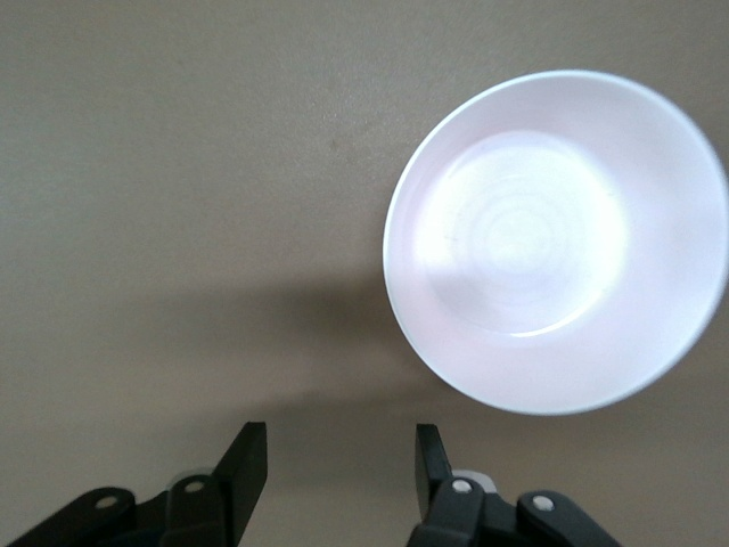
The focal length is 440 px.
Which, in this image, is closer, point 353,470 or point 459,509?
point 459,509

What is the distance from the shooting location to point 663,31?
17.7 cm

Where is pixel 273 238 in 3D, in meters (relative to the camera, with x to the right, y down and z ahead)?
(-0.042, -0.018, 0.197)

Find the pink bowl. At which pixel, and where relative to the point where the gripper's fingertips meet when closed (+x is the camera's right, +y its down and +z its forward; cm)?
[556,239], offset (9.1, -7.9, 2.4)

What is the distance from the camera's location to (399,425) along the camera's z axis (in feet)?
0.684

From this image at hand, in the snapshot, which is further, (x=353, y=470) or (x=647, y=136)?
(x=353, y=470)

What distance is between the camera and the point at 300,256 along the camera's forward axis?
197 millimetres

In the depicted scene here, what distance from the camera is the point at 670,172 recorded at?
0.537 ft

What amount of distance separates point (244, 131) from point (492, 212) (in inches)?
4.41

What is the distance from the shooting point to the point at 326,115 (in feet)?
0.614

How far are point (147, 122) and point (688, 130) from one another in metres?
0.212

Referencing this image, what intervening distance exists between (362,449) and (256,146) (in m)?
0.148

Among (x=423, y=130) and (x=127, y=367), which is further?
(x=127, y=367)

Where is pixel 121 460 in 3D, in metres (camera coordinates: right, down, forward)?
(-0.122, 0.091, 0.217)

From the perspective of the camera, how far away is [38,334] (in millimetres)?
208

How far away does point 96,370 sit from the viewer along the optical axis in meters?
0.210

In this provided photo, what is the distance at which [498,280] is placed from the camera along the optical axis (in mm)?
192

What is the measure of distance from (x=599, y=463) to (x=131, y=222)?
0.802ft
